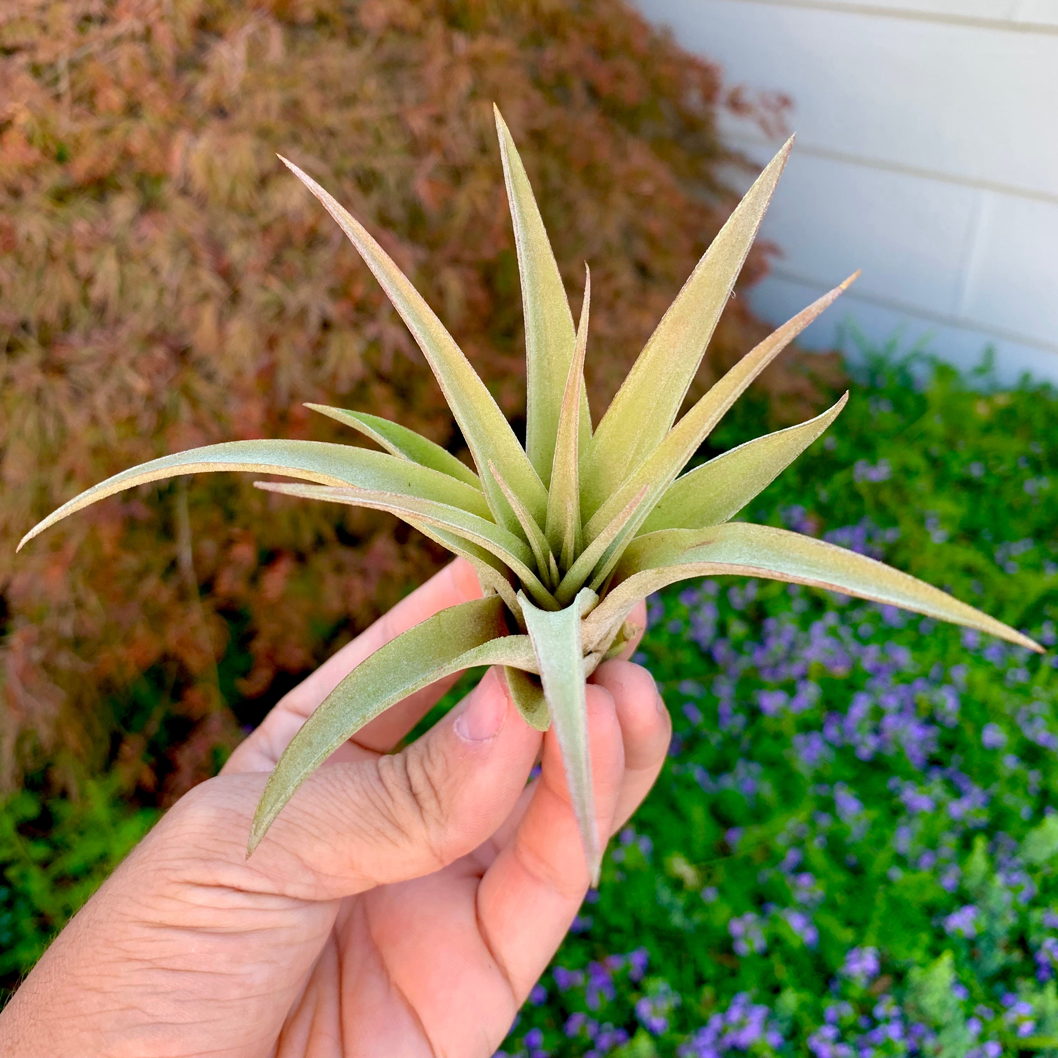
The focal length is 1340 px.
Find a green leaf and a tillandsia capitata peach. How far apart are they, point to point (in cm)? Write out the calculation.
Green leaf: pixel (288, 466), depth ≈ 21.6 cm
Tillandsia capitata peach: pixel (552, 495), depth ≈ 23.0 cm
Gap across the image ≈ 4.3 cm
Depth gap = 23.0 - 21.6 = 1.4 cm
Total distance = sqrt(gap across the image^2 + depth gap^2) = sqrt(4.3^2 + 1.4^2) = 4.5 cm
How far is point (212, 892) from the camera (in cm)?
24.9
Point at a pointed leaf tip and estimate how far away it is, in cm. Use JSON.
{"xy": [444, 368], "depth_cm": 23.2}
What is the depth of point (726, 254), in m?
0.226
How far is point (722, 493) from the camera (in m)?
0.237
